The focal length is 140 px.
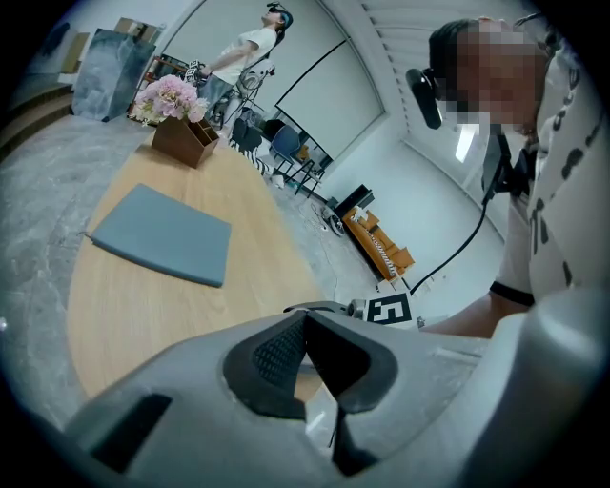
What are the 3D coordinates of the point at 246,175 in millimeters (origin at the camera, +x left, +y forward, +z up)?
(257, 557, 275)

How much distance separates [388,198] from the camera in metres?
3.33

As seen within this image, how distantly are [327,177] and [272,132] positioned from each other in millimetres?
1556

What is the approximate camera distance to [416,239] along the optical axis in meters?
2.87

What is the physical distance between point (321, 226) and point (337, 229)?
46.2 centimetres

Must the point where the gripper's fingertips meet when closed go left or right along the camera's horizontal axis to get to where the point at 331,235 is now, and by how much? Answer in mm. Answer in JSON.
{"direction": "right", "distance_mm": 416}

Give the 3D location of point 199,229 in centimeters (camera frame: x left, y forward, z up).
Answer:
(20.2, 23.5, 2.0)

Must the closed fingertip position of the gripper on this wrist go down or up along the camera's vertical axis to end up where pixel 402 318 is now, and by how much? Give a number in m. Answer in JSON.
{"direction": "down", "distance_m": 0.031}

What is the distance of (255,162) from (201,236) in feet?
5.58

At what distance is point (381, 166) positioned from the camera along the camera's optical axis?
11.298ft

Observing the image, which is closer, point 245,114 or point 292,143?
point 245,114

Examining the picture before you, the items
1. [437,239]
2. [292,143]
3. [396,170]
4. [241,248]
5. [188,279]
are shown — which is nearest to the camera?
[188,279]

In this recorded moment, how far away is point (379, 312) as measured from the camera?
15.3 cm

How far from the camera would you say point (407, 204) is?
305.1cm

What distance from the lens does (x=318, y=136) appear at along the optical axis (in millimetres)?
2480

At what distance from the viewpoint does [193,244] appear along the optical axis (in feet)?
0.68

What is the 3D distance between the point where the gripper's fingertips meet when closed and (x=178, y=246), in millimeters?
231

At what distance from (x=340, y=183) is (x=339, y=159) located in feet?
2.12

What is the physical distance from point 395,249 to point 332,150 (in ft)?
8.72

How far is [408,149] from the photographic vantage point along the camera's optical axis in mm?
3014

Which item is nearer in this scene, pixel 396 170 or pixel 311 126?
pixel 311 126

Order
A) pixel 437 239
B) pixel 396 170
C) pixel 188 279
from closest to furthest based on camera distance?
pixel 188 279
pixel 437 239
pixel 396 170

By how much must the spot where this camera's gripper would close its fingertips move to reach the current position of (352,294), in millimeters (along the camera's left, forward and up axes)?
(-530, 1464, -595)

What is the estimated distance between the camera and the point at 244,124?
1.55 metres

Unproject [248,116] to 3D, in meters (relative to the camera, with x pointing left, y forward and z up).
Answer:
(0.823, 1.577, 1.751)

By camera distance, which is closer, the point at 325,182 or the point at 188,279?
the point at 188,279

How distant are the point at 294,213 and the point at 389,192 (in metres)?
2.83
